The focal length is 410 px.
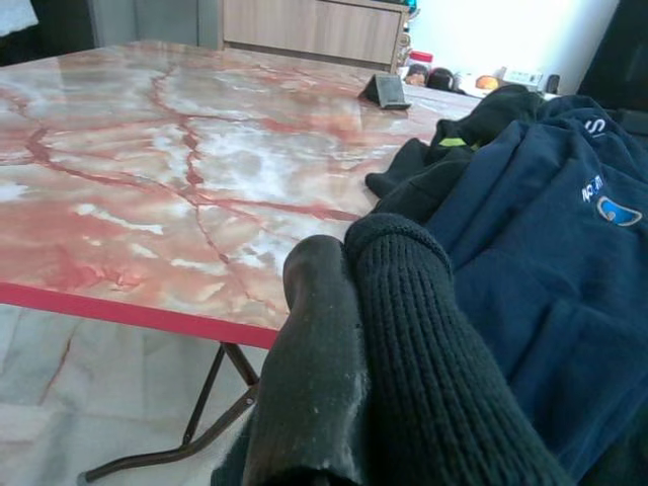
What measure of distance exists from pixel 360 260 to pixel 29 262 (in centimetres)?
21.0

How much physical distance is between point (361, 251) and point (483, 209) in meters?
0.159

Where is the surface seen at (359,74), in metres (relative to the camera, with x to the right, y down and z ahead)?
(0.080, -0.369, 0.870)

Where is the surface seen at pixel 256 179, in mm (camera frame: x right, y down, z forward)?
(-55, -54, 333)

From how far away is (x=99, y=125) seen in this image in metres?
0.390

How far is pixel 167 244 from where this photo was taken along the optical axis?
24.2 centimetres

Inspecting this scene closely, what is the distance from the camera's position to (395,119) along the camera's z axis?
1.912ft

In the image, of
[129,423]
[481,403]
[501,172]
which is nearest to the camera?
[481,403]

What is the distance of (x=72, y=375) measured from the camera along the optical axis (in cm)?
99.5

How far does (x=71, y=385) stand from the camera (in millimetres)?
970

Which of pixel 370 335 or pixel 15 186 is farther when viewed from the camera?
pixel 15 186

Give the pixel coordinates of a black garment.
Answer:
(434, 366)

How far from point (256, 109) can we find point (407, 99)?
34.0 cm

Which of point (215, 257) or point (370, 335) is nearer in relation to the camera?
point (370, 335)

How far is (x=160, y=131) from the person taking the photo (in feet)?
1.312

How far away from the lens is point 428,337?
6.4 cm

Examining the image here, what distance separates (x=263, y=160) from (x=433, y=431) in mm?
334

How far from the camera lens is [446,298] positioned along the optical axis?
0.226 ft
